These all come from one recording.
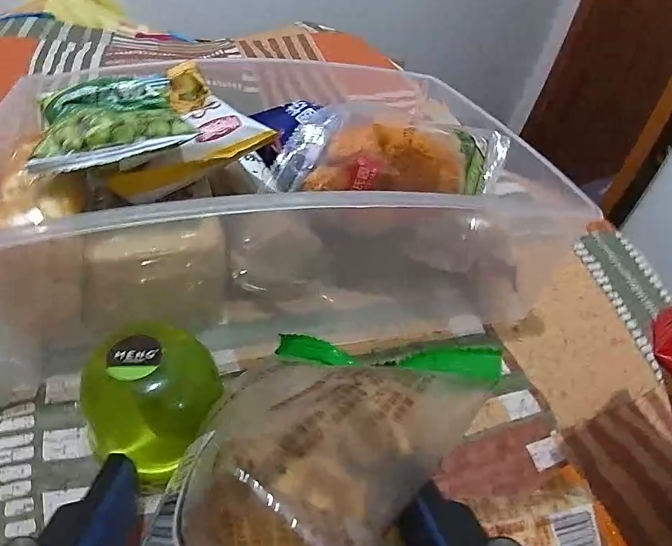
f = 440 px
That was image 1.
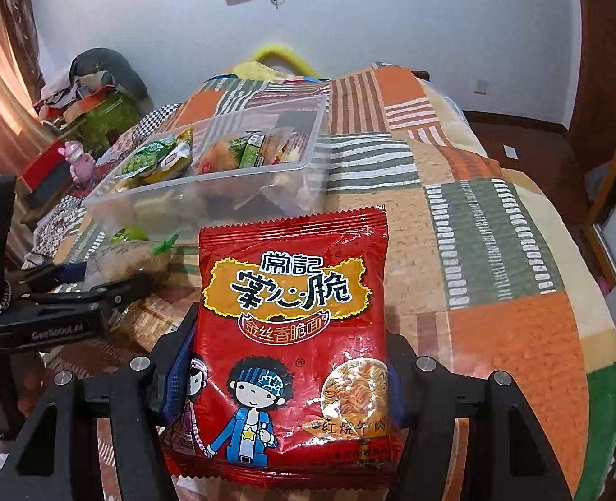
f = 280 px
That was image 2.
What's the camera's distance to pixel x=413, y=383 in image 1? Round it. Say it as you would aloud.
Nine centimetres.
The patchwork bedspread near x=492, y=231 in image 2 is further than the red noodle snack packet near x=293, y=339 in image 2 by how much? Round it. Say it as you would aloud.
Ten centimetres.
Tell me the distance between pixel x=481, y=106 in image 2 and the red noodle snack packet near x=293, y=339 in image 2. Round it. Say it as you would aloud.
One hundred ninety-eight centimetres.
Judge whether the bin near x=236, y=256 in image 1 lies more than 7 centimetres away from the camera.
Yes.
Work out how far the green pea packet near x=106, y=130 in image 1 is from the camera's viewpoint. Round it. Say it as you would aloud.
Thirteen centimetres.
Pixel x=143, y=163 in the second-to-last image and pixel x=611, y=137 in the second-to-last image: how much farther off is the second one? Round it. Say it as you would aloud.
One hundred fifty-five centimetres.
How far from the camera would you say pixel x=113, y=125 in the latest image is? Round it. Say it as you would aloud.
One hundred twenty-seven centimetres.
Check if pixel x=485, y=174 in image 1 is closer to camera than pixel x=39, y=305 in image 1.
No.
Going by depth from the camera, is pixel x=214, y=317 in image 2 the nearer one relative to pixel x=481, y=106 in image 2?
Yes.
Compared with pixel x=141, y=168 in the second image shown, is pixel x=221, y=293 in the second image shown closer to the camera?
Yes.
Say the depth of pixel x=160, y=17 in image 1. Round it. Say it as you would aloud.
One hundred twenty-four centimetres.
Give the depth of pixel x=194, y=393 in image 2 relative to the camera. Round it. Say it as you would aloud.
Eight centimetres.
